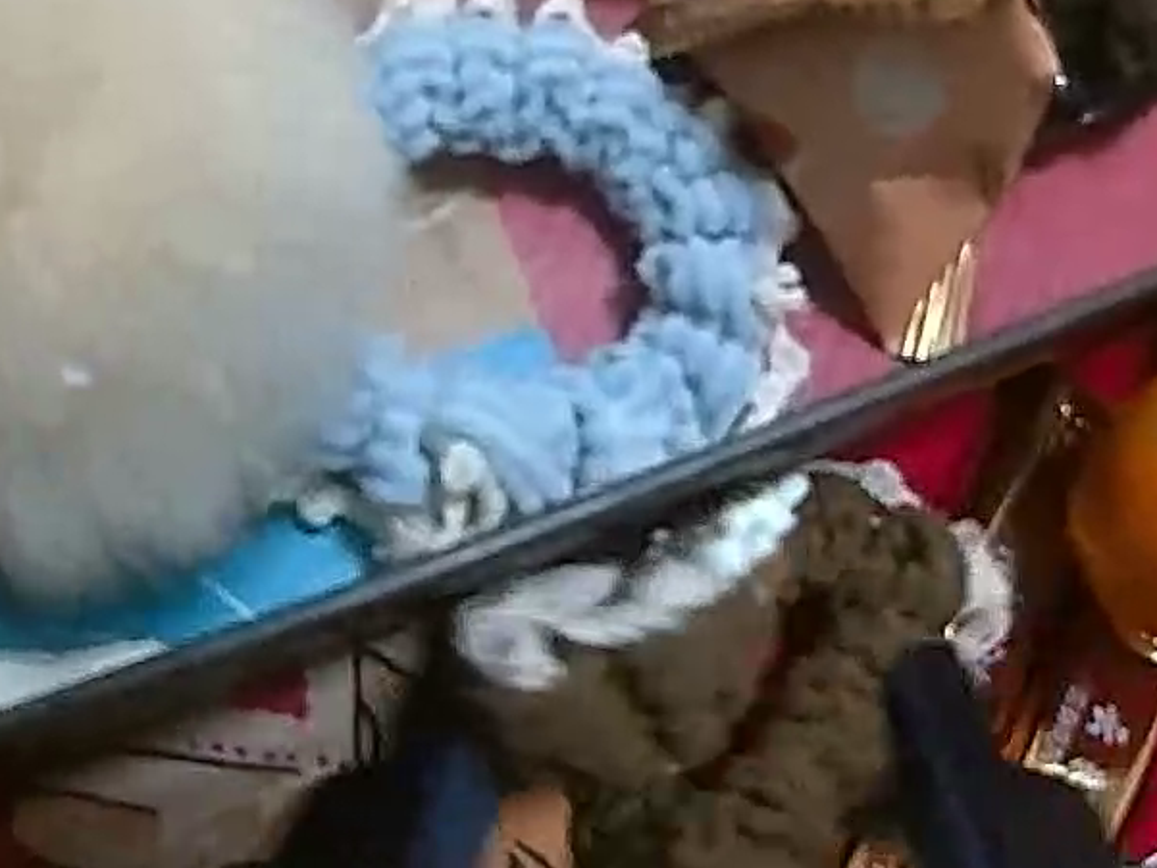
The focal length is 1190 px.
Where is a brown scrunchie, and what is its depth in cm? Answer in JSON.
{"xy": [719, 747], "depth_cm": 10.6}
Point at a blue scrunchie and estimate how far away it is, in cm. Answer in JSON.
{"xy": [441, 443], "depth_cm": 10.6}
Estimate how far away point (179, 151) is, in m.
0.073
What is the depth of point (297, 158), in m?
0.080
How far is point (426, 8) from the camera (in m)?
0.127
